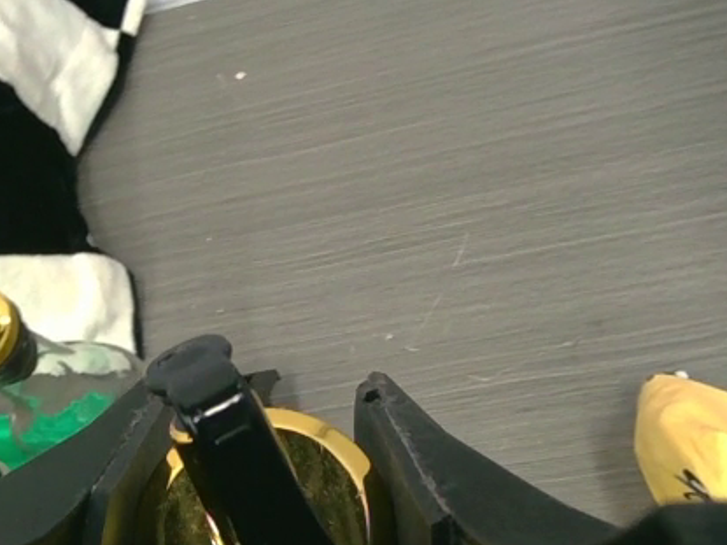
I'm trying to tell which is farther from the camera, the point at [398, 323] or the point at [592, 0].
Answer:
point at [592, 0]
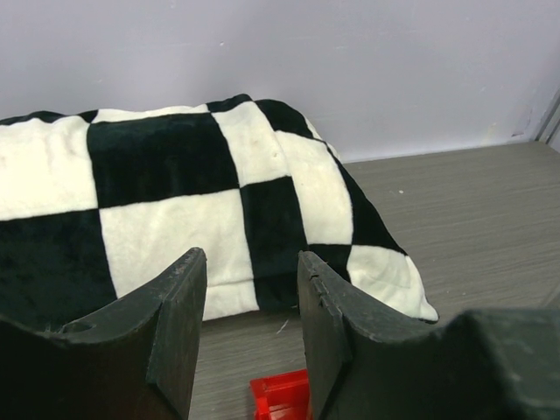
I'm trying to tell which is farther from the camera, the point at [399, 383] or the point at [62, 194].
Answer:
point at [62, 194]
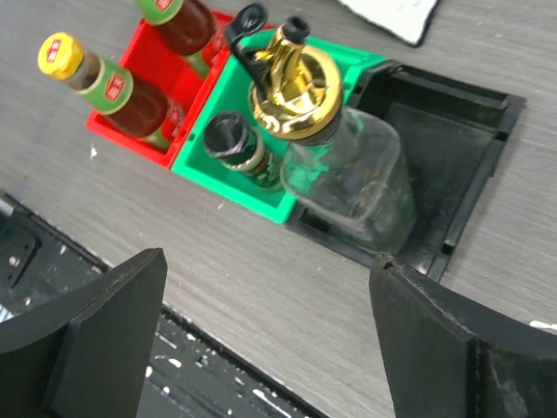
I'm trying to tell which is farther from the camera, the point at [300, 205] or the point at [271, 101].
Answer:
point at [300, 205]
